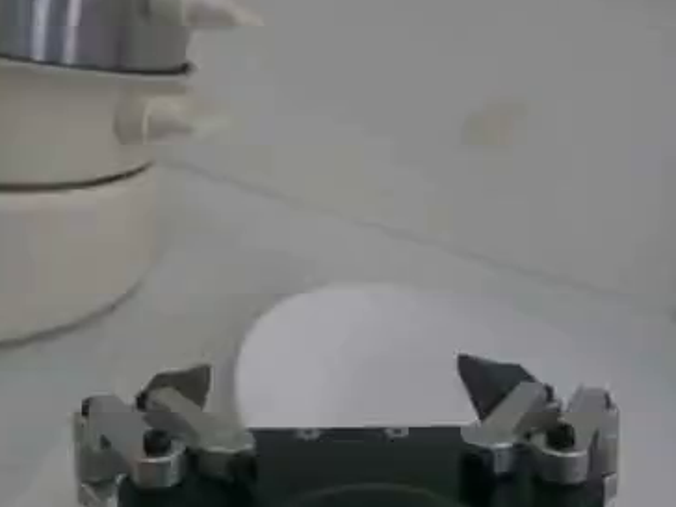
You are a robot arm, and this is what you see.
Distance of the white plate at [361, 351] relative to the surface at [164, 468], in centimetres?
27
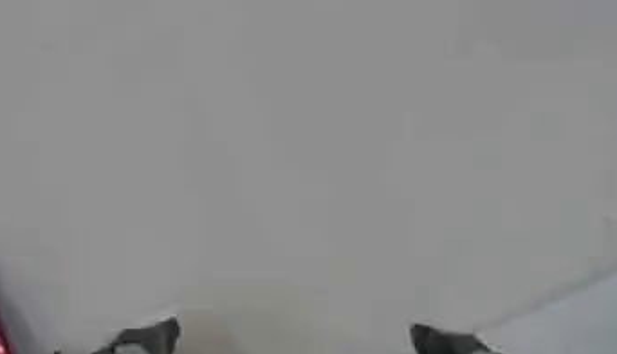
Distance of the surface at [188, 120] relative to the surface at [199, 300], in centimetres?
24
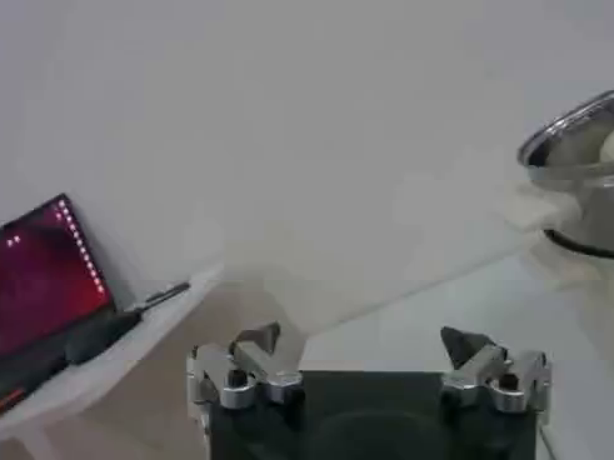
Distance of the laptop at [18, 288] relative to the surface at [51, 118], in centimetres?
37
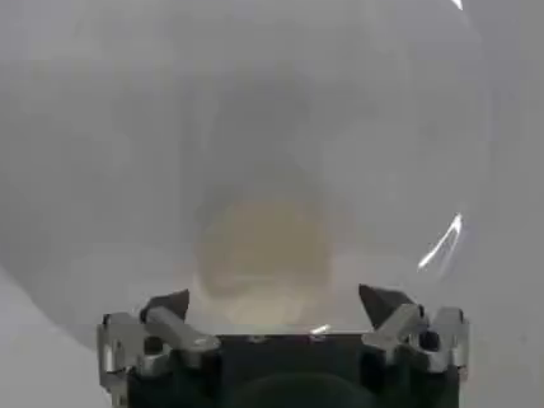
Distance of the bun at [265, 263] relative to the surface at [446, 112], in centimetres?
16
